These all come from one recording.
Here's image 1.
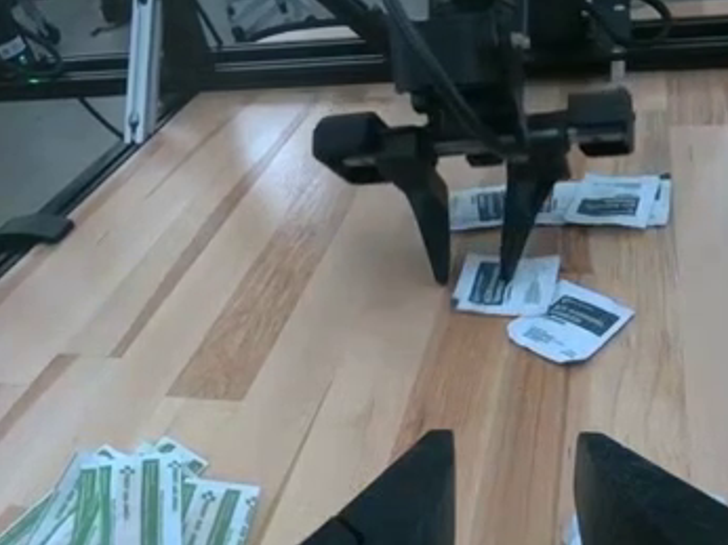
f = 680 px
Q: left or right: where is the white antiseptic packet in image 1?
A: right
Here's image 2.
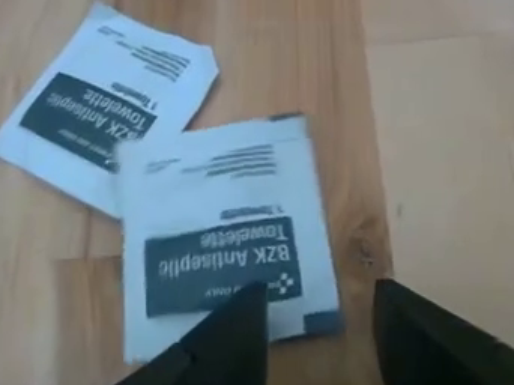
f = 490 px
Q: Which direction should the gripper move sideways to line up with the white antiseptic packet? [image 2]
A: left
